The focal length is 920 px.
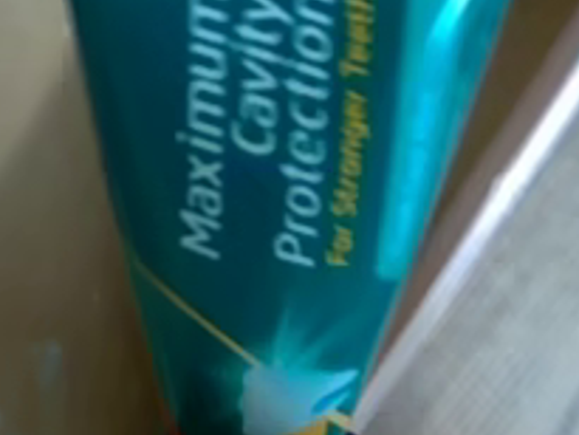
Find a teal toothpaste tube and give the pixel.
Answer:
(286, 114)

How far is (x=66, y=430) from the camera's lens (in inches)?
10.03

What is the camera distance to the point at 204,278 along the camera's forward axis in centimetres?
7.0

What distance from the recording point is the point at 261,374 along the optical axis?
73 mm

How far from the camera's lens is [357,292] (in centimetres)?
7.0

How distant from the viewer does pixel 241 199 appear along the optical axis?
6.7 cm

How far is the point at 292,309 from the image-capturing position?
7.0 cm

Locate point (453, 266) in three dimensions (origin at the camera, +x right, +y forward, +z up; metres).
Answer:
(0.025, 0.144, -0.007)

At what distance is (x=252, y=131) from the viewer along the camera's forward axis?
2.55 inches

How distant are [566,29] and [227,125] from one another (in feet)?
0.306

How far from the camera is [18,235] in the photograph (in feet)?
0.787

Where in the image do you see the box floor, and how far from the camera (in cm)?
[18, 334], 24.7 cm

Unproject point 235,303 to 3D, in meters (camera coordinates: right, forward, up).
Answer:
(-0.004, 0.071, -0.006)
